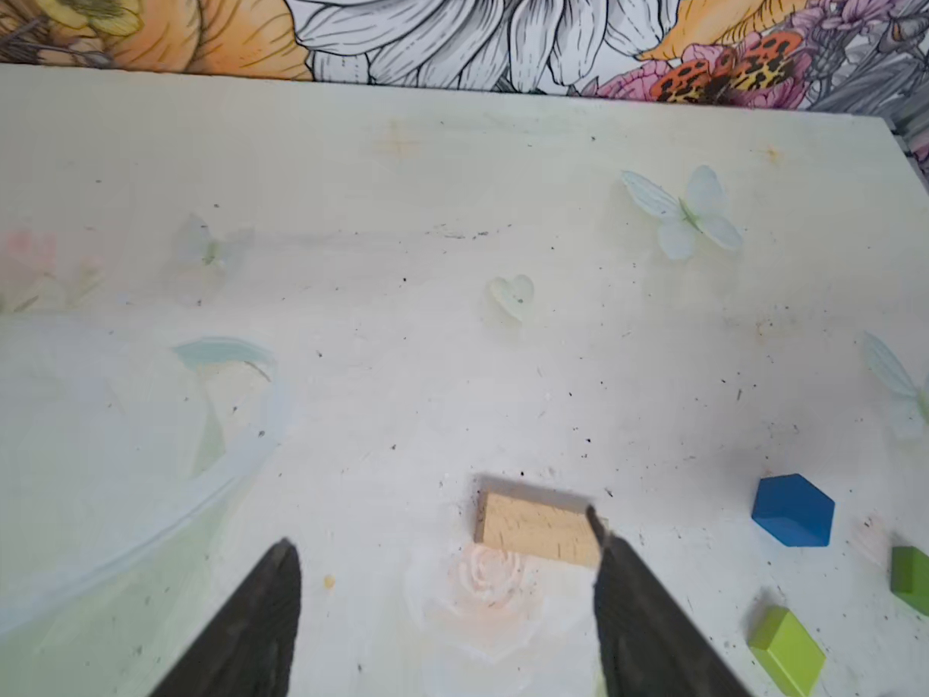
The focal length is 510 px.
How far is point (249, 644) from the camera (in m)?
0.07
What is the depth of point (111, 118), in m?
0.33
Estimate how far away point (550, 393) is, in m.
0.33
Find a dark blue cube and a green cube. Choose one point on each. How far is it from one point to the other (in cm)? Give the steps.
Dark blue cube: pixel (790, 509), depth ≈ 31.7 cm
Green cube: pixel (785, 648), depth ≈ 29.4 cm
Offset in the image plane ≈ 6.7 cm
Depth offset = 31.7 − 29.4 = 2.3 cm
Distance = √(offset in the image plane² + depth offset²) = √(6.7² + 2.3²) = 7.1 cm
